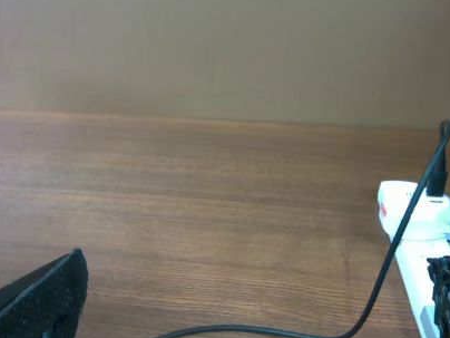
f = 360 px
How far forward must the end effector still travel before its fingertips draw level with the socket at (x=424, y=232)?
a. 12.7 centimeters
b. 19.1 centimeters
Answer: b
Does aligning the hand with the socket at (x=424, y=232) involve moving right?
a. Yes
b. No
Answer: a
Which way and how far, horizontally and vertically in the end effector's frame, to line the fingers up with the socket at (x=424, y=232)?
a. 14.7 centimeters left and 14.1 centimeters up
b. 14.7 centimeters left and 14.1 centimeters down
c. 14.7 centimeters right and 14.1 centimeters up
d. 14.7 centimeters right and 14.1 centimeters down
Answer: d
